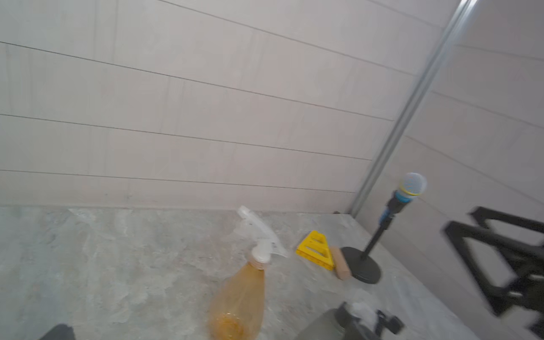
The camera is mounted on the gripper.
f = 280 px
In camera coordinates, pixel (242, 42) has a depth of 63.6 centimeters.
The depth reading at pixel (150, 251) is 56.0 centimeters.
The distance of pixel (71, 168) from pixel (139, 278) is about 29.7 centimeters.
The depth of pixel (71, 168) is 57.4 centimeters.
